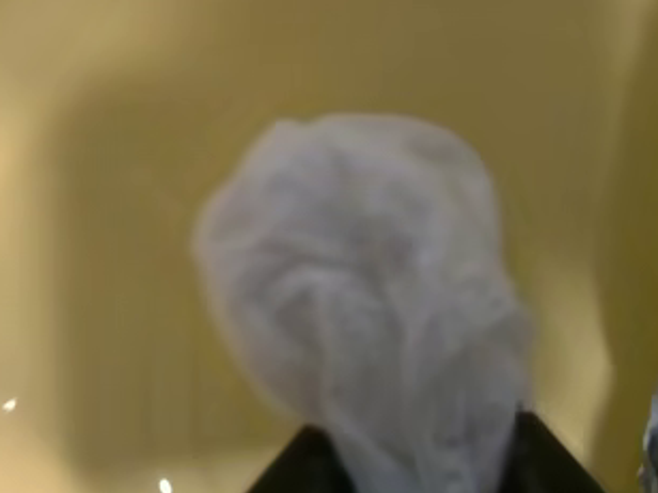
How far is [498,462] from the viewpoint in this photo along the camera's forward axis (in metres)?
0.08

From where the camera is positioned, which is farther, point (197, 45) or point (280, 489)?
point (197, 45)

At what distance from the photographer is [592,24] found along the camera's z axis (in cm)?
10.3

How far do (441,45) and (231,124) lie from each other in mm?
33

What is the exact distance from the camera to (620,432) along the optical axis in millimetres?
113

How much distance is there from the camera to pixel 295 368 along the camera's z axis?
89mm

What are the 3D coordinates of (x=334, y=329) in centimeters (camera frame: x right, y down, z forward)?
(0.1, 1.0, 8.6)

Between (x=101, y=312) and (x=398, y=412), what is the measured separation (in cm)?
4.7

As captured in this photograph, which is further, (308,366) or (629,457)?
(629,457)

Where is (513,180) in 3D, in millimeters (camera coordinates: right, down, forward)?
(29, -10, 106)

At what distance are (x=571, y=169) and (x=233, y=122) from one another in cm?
5.3

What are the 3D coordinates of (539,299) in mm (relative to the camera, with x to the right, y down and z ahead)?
(34, 9, 109)

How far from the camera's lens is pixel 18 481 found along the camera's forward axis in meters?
0.10

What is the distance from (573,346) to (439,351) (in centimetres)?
3.8

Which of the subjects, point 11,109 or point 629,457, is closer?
point 11,109

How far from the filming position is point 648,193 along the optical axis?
0.11 metres

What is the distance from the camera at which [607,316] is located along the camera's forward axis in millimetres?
110

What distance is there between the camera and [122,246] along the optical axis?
10.3 cm

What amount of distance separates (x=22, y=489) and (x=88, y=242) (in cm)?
3.5

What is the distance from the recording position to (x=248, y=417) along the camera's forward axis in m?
0.11

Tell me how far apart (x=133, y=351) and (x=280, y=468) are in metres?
0.04
